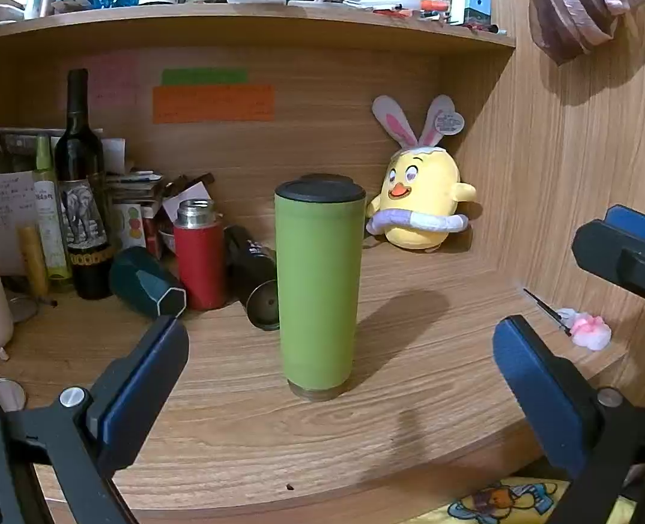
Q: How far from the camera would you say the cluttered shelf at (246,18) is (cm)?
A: 34.2 cm
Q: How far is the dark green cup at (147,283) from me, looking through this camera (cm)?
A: 38.5 cm
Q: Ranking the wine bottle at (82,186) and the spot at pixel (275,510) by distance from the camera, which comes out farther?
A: the wine bottle at (82,186)
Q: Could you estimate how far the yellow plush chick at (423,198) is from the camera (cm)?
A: 56.0 cm
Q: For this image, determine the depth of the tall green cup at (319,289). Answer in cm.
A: 26.0 cm
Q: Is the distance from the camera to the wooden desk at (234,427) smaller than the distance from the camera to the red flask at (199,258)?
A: yes
